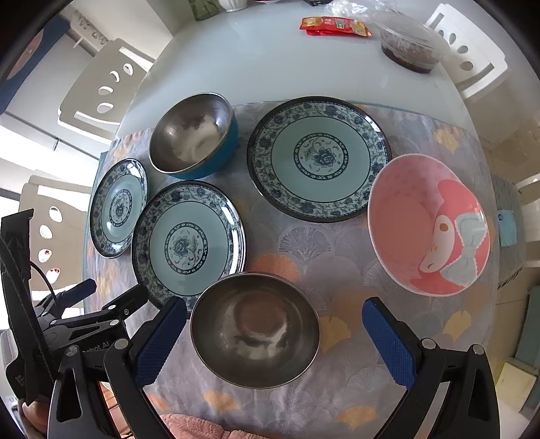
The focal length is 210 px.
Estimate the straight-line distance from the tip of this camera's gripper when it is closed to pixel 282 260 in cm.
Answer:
10.3

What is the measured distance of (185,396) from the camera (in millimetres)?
233

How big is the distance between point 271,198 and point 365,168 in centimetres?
12.0

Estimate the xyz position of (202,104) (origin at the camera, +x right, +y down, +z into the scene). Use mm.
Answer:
(-99, -192, 243)

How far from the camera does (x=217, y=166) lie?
9.51 inches

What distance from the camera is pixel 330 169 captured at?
23.3 centimetres

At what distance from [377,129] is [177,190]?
0.280 meters

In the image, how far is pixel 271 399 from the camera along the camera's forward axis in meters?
0.210

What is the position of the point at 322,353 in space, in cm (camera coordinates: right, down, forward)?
(5.8, 13.0, 20.4)

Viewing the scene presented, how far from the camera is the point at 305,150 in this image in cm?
24.1

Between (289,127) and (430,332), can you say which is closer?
(430,332)

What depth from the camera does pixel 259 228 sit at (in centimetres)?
23.9

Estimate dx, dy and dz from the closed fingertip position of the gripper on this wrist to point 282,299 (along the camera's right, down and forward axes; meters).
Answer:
(0.011, 0.028, 0.084)

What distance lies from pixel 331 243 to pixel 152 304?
25.9 cm

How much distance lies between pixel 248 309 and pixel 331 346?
4.07 inches

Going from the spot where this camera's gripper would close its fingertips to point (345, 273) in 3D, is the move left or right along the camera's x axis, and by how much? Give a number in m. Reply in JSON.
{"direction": "right", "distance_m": 0.077}

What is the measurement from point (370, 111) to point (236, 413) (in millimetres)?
466

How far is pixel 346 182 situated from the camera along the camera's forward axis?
22.6 cm

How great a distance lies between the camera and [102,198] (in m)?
0.297

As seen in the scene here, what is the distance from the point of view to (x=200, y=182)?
0.249m

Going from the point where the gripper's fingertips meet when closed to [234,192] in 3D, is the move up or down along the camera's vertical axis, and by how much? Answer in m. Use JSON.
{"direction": "up", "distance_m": 0.092}

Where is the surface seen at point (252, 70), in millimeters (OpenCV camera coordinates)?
(-32, -283, 267)

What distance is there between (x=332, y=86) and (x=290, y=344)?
0.353m
